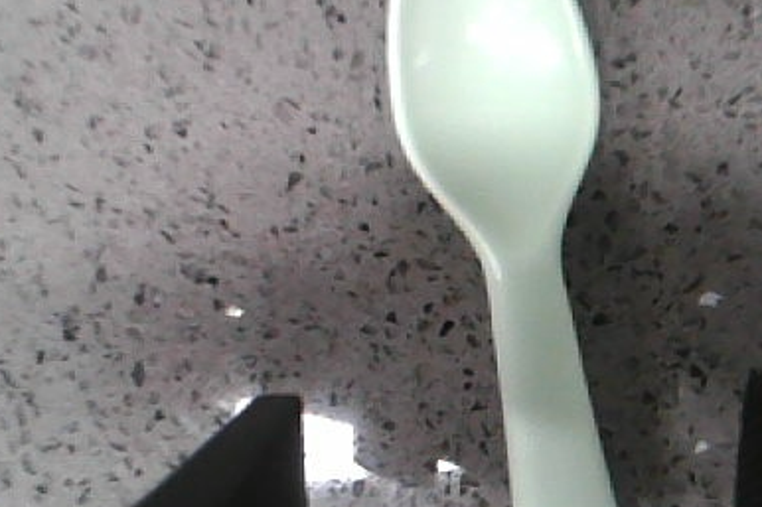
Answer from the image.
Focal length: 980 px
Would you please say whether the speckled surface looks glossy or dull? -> Glossy, with bright reflections
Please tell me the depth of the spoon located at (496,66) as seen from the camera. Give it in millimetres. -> 156
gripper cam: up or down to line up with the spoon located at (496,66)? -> up
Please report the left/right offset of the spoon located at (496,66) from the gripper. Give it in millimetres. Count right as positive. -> -3
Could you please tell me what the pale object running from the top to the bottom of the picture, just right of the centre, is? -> It is a pale, whitish-green spoon.
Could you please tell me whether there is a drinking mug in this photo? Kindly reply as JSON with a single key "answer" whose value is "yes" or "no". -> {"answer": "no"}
